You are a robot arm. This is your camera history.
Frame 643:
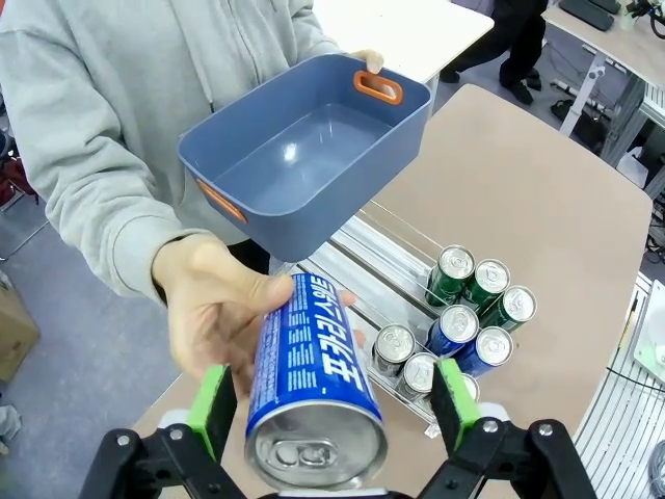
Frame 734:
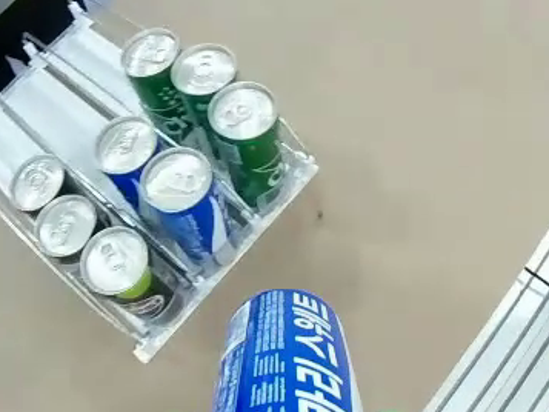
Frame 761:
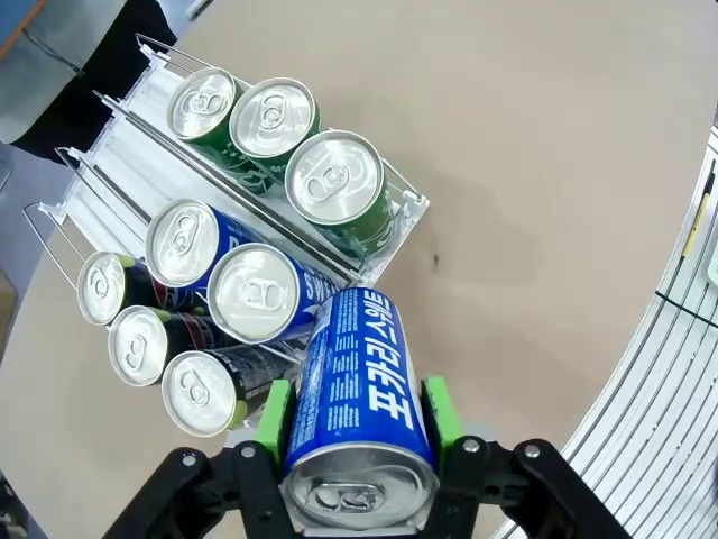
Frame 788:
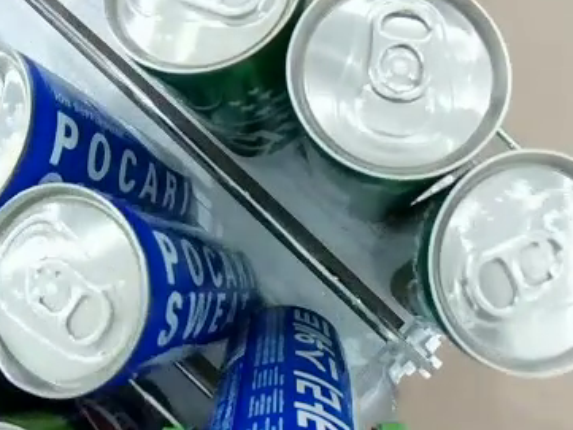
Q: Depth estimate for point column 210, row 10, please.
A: about 13.3 cm
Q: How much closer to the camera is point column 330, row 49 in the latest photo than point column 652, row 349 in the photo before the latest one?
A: 28.1 cm
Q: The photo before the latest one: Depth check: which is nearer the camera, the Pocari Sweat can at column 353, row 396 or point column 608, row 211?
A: the Pocari Sweat can at column 353, row 396
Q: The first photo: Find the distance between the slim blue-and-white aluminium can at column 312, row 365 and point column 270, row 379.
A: about 1.6 cm
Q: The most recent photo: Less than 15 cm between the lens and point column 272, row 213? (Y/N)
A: N
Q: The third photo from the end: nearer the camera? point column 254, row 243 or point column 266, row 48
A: point column 254, row 243
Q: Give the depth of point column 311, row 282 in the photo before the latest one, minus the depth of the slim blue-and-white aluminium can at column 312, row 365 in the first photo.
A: 10.1 cm
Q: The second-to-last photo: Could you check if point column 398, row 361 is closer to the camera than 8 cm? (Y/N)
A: N
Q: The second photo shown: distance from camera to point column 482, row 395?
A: about 56.3 cm
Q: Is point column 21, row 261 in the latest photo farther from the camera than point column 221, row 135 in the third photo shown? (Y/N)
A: N
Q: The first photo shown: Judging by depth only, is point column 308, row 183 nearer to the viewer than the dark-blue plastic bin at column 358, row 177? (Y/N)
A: N
